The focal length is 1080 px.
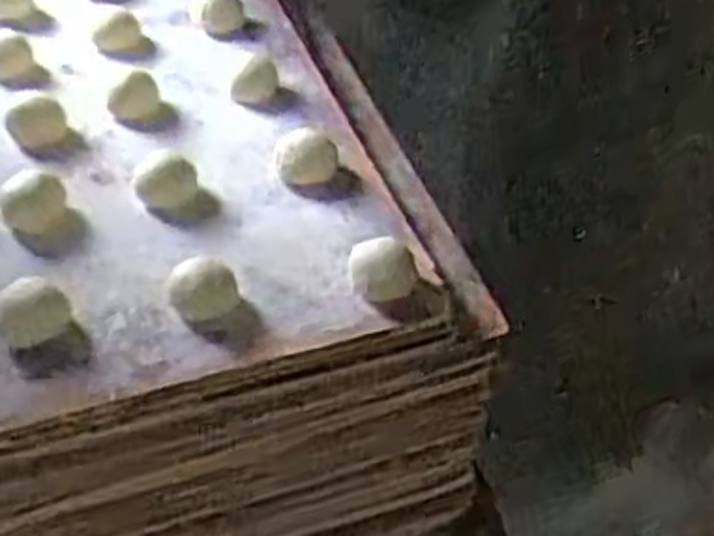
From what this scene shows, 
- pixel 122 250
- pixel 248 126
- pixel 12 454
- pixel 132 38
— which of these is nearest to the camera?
pixel 12 454

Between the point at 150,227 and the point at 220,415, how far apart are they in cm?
11.9

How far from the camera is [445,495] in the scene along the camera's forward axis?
2.010 feet

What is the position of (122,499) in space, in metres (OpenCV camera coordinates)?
(-0.112, 0.111, 0.521)

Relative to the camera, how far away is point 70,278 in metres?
0.53

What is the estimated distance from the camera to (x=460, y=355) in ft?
1.77

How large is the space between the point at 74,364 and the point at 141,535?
0.10m

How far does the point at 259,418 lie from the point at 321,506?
0.09 m

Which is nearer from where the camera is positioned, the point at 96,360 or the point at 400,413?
the point at 96,360

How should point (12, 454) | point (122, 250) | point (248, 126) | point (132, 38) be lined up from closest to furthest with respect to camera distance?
point (12, 454) → point (122, 250) → point (248, 126) → point (132, 38)

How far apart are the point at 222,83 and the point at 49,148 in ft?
0.37

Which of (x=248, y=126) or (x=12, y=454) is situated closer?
(x=12, y=454)

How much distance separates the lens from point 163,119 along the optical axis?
2.155 ft

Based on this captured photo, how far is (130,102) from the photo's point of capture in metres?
0.65

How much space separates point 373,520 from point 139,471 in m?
0.15

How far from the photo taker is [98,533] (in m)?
0.53

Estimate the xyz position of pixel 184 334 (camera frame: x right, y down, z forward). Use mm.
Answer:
(-80, 31, 504)

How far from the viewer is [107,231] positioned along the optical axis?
0.56 metres

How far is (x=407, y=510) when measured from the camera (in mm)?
606

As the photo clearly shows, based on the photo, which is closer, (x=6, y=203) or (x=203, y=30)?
(x=6, y=203)

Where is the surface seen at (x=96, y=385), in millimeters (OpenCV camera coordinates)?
(-116, 52, 486)

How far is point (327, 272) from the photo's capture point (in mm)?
542

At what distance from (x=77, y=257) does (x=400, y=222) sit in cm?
16.8
